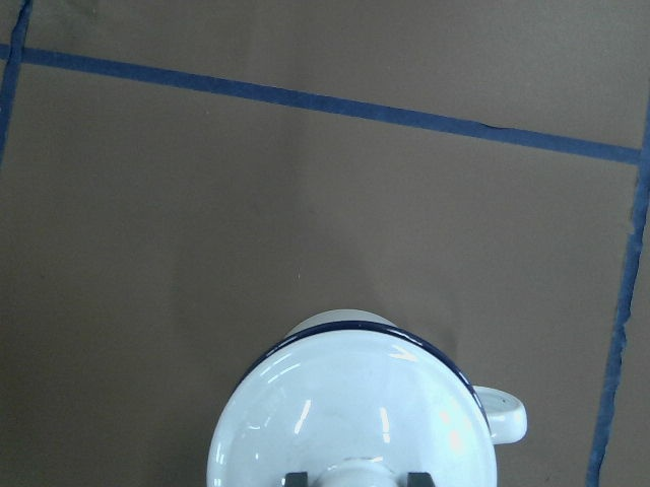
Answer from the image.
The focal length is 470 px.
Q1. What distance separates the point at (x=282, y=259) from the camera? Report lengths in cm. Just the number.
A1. 28.9

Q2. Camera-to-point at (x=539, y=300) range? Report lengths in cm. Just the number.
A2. 28.7

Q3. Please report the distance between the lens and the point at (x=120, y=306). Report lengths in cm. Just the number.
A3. 29.0

